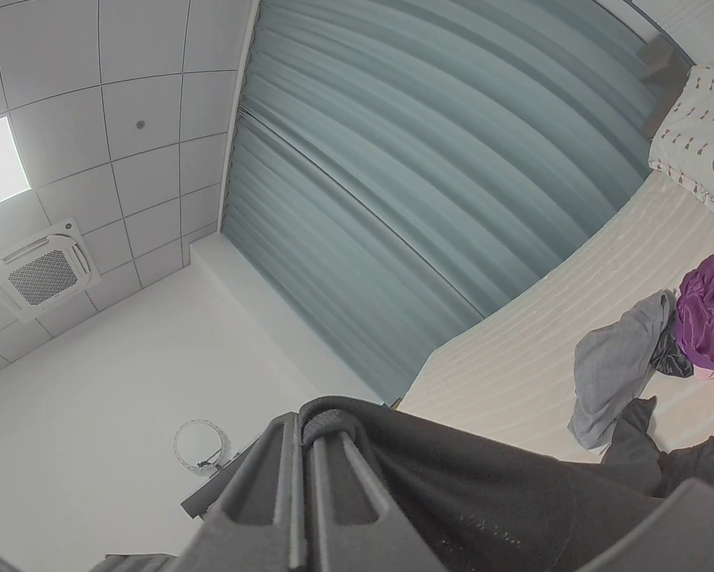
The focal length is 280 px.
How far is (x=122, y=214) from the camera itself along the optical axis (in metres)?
1.83

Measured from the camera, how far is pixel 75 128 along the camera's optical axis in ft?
3.40

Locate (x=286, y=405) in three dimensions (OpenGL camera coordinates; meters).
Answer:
(-0.710, -1.284, -2.806)

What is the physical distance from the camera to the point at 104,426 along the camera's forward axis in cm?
184.1

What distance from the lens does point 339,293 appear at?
251.6 centimetres

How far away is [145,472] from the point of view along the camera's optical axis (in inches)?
73.03

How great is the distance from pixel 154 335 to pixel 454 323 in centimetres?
293.1

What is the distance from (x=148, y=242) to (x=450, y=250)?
275.5 cm

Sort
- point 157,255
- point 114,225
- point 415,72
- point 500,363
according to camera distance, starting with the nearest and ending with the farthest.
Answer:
point 500,363 < point 415,72 < point 114,225 < point 157,255

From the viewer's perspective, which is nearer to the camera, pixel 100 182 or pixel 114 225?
pixel 100 182

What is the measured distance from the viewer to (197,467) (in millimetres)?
2121

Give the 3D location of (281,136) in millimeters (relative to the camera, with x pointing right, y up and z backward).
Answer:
(-558, 1183, -1987)

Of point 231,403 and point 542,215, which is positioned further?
point 231,403

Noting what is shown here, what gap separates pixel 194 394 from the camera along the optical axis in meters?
2.45

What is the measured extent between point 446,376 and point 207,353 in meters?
2.49

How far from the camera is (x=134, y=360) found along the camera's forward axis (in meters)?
2.29

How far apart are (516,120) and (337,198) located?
1264 millimetres

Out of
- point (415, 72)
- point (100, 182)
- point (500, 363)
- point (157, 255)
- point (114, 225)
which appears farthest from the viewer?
point (157, 255)

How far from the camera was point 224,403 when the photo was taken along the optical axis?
2.56m

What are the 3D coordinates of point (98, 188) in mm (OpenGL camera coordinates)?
(-1925, 740, -1470)

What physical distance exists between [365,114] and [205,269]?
8.022 feet

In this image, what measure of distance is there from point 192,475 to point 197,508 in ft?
1.58

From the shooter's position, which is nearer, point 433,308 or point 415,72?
point 415,72
